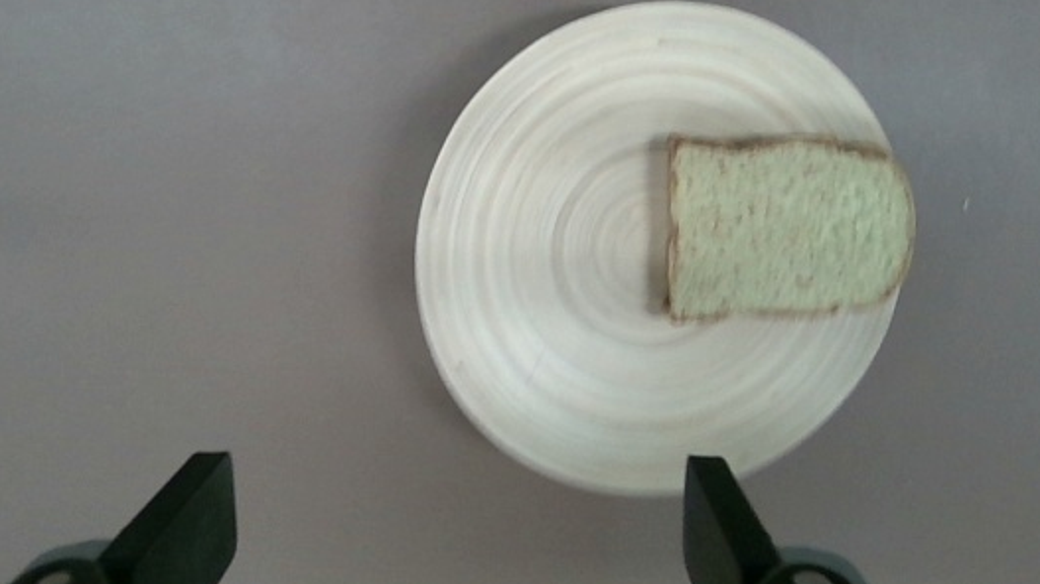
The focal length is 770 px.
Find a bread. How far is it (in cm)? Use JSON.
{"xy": [790, 225], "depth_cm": 46.3}
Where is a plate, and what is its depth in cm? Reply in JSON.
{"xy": [541, 243], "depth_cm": 48.0}
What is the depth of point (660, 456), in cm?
50.0
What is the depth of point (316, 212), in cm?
47.9
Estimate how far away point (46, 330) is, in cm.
47.4
